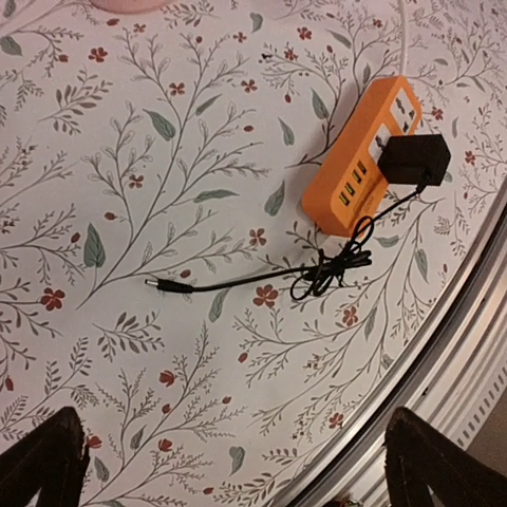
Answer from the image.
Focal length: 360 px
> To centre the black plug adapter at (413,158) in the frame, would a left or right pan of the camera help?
right
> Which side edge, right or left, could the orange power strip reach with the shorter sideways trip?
right
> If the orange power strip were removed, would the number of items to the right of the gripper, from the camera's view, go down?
yes
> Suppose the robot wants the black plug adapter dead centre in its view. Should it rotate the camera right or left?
right
